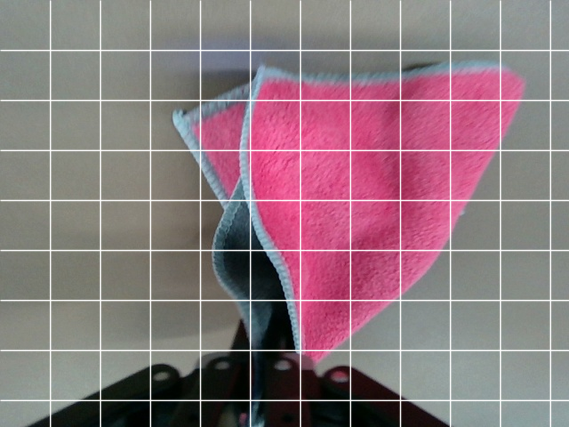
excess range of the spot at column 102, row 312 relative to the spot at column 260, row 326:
66 millimeters
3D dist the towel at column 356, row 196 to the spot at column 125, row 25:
120 millimeters
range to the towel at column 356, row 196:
163 millimeters
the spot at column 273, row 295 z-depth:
147 millimeters
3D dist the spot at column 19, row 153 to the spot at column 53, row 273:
66 millimeters
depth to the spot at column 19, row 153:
149 millimeters
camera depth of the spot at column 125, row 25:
134 millimeters
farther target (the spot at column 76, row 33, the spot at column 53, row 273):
The spot at column 53, row 273
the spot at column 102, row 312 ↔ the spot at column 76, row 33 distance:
145 millimeters
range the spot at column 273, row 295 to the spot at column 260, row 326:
18 millimeters
